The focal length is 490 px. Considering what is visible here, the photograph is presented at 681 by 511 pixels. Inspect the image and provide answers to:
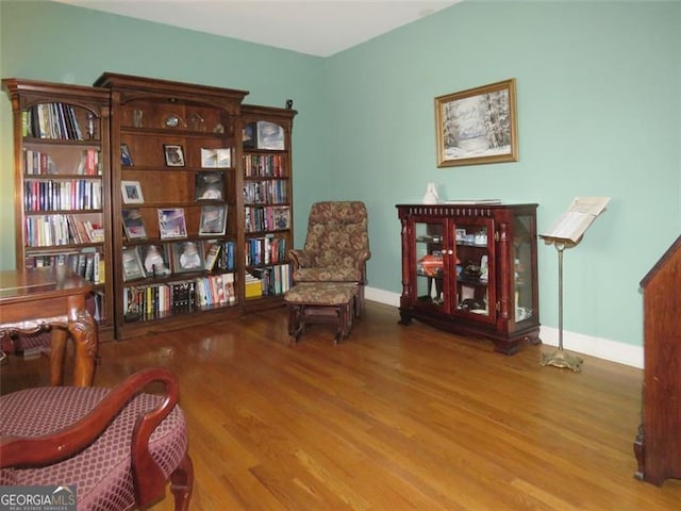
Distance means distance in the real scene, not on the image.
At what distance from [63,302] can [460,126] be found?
325 cm

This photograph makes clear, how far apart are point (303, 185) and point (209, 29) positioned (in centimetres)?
181

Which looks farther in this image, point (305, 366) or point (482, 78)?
point (482, 78)

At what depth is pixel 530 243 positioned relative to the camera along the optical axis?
11.7 ft

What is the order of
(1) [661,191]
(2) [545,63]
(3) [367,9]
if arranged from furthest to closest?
(3) [367,9], (2) [545,63], (1) [661,191]

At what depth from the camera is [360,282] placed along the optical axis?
162 inches

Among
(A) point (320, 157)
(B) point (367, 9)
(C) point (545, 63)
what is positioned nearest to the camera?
(C) point (545, 63)

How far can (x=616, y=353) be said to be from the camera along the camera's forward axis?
3189 mm

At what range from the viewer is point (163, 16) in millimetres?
4301

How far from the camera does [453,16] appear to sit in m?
4.08

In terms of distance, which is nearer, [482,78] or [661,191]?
[661,191]

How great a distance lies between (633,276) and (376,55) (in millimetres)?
3172

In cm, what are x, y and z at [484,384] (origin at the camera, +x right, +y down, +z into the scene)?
(84, 75, 283)

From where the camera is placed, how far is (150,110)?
439cm

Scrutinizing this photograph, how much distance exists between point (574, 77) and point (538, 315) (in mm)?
1699

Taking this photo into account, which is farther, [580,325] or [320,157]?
[320,157]

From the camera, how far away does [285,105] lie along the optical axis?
17.1ft

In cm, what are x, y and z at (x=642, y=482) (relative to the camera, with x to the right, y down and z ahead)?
(115, 86, 184)

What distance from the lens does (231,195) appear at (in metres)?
4.57

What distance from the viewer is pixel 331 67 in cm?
548

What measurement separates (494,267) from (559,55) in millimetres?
1532

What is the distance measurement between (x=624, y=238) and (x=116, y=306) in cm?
371

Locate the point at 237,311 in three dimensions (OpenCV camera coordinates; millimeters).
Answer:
(-958, 521, 4527)
